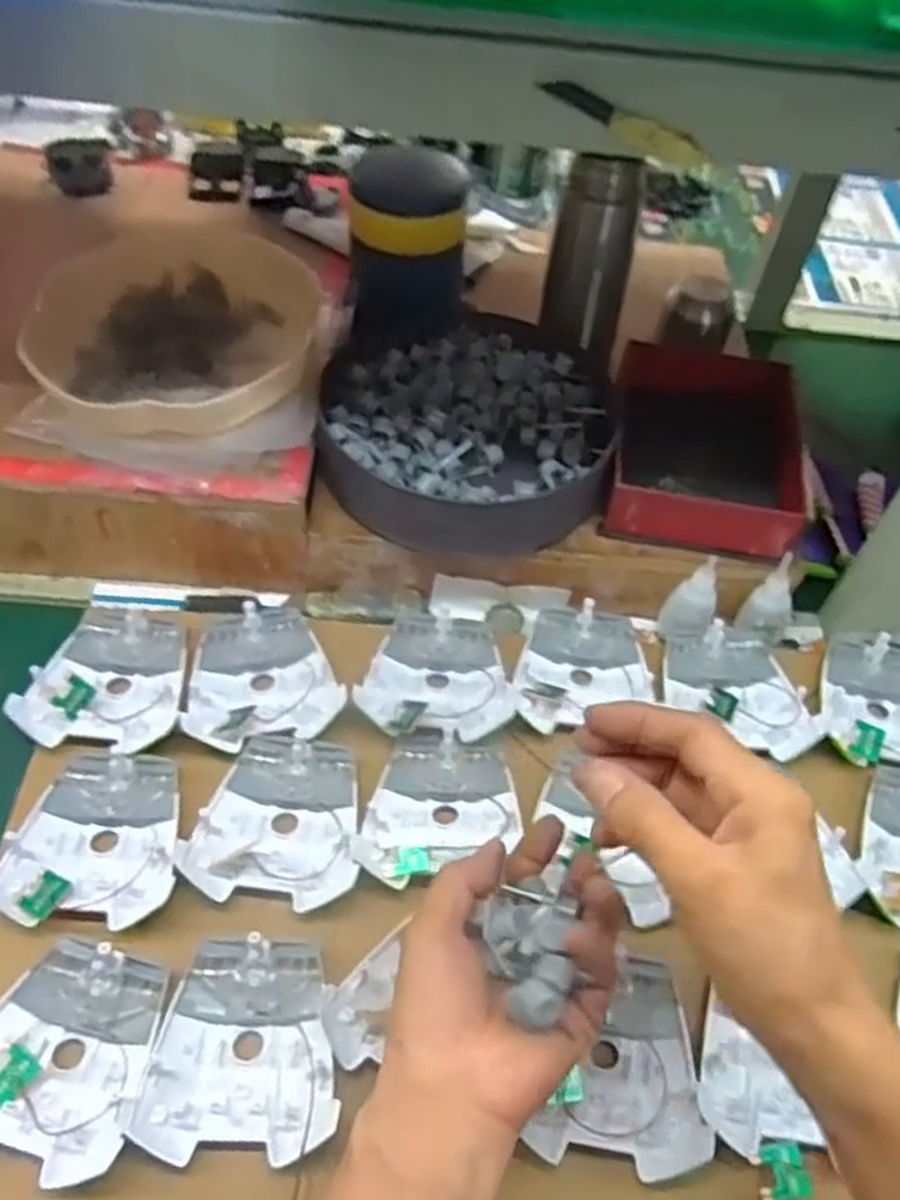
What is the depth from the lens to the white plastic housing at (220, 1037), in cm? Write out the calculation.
Opposite edges: (275, 939), (275, 1169)
Actual span parallel to the image plane ≈ 11.9 cm
Apparent span = 1169 - 939 = 230 px
Focal length ≈ 850 px
Depth = focal length * actual span / apparent span = 850 * 11.9 / 230 = 44.0 cm
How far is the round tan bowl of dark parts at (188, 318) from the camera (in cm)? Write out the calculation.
Opposite edges: (17, 335), (322, 335)
Actual span parallel to the image plane ≈ 22.2 cm
Apparent span = 322 - 17 = 305 px
Depth = focal length * actual span / apparent span = 850 * 22.2 / 305 = 61.9 cm
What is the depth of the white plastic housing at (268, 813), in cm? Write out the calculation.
Opposite edges: (177, 862), (359, 863)
Actual span parallel to the image plane ≈ 11.0 cm
Apparent span = sqrt((359 - 177)^2 + (863 - 862)^2) = 182 px
Depth = focal length * actual span / apparent span = 850 * 11.0 / 182 = 51.4 cm
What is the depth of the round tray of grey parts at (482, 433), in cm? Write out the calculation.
Opposite edges: (315, 433), (616, 433)
Actual span parallel to the image plane ≈ 22.5 cm
Apparent span = 616 - 315 = 301 px
Depth = focal length * actual span / apparent span = 850 * 22.5 / 301 = 63.5 cm
